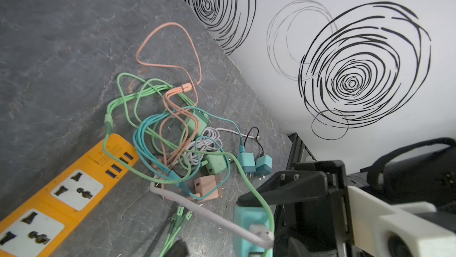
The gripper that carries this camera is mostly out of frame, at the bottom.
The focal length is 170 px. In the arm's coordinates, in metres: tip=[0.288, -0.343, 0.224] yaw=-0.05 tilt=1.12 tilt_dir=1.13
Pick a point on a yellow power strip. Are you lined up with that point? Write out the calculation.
Yellow power strip: at (37, 227)
Spot straight below the gripper: (141, 252)
Offset right in the picture ≈ -0.107 m
Offset up in the picture ≈ 0.021 m
Picture right, in the arm's axes = (cos(yaw), sin(yaw)) = (cos(-0.05), sin(-0.05)) = (0.999, -0.050)
Picture up, in the arm's axes = (-sin(yaw), cos(yaw)) = (0.050, 0.999)
Move = offset right · picture right + offset up · picture up = -0.107 · (0.999, -0.050) + 0.021 · (0.050, 0.999) = (-0.106, 0.026) m
Goal = tip + move = (0.288, -0.343) + (-0.106, 0.026) = (0.182, -0.317) m
Length of the move = √((-0.106)² + 0.026²) = 0.109 m
Lined up (within 0.02 m)? 0.109 ≥ 0.02, so no
